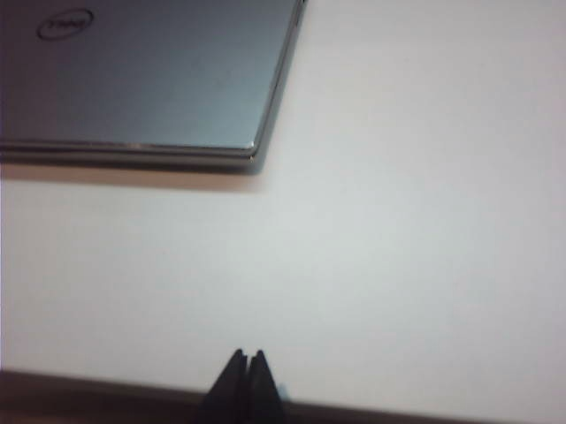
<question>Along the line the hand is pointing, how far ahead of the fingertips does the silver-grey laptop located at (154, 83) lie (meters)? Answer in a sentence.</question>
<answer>Projected onto the approach axis, the distance from the fingertips to the silver-grey laptop located at (154, 83) comes to 0.169 m.</answer>
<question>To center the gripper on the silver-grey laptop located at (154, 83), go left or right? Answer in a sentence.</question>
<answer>Compared with the jaws, the silver-grey laptop located at (154, 83) is off to the left.</answer>
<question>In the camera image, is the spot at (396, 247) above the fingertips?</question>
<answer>Yes.</answer>
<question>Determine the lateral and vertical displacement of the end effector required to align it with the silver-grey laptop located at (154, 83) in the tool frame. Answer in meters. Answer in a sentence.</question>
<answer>In the end effector's frame, pointing the fingers straight at the silver-grey laptop located at (154, 83) calls for a shift of 0.070 m left and 0.024 m up.</answer>
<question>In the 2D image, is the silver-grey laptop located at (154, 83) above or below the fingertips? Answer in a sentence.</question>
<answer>In the 2D image, the silver-grey laptop located at (154, 83) is above the fingertips.</answer>
